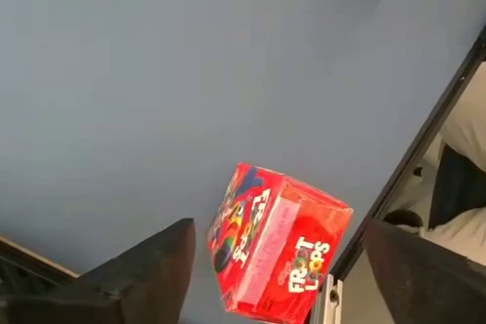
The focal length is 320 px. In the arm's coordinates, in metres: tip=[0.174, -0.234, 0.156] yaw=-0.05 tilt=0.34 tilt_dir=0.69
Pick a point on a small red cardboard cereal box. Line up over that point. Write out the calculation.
Small red cardboard cereal box: at (275, 233)
Going straight down, the gripper lands at: (218, 176)
Gap right in the image ~ 0.011 m
Gap up in the image ~ -0.012 m
Image right, in the arm's axes = (cos(yaw), sin(yaw)) = (cos(-0.05), sin(-0.05)) = (0.999, -0.050)
Image up, in the arm's axes = (-sin(yaw), cos(yaw)) = (0.050, 0.999)
Move = gap right * image right + gap up * image up = 0.011 * (0.999, -0.050) + (-0.012) * (0.050, 0.999) = (0.010, -0.013) m
New position = tip + move = (0.174, -0.234) + (0.010, -0.013) = (0.184, -0.247) m
Length of the move = sqrt(0.010**2 + (-0.013)**2) = 0.016 m
Already lined up (within 0.02 m)? 0.016 < 0.02, so yes
